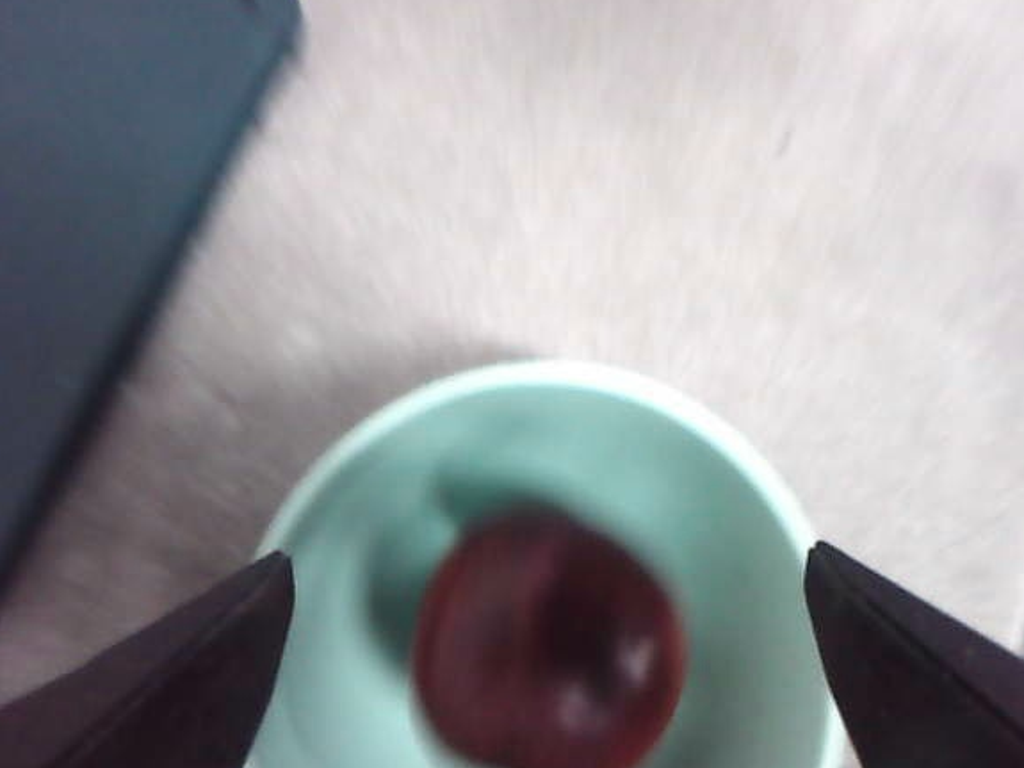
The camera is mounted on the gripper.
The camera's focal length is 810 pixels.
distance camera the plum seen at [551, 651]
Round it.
around 16 centimeters
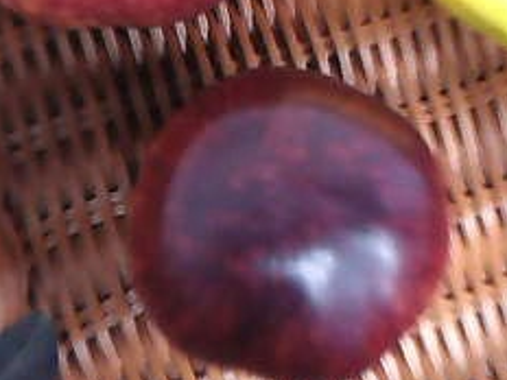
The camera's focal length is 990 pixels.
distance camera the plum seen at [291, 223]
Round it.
around 17 centimeters
